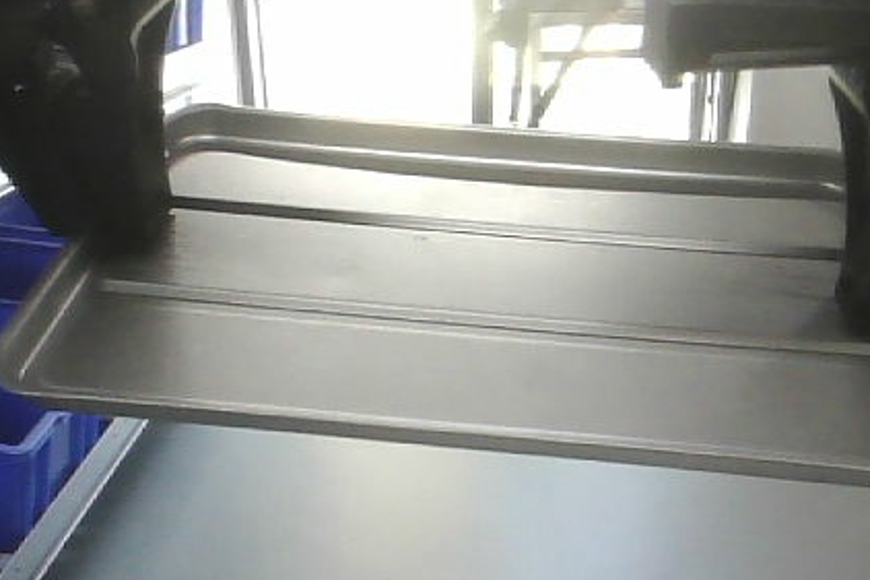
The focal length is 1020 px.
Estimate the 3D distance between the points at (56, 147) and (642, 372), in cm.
17.2
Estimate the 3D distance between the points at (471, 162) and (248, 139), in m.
0.08
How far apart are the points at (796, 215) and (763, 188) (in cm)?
1.8
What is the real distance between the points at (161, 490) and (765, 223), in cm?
194.6
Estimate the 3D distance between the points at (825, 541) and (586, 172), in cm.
163.9
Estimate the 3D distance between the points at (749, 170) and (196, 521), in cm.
174.4
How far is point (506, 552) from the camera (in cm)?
182.5
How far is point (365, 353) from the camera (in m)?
0.27
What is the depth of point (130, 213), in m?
0.29
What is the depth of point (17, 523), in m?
1.38
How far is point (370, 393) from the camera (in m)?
0.26
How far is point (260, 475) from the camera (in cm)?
209.1
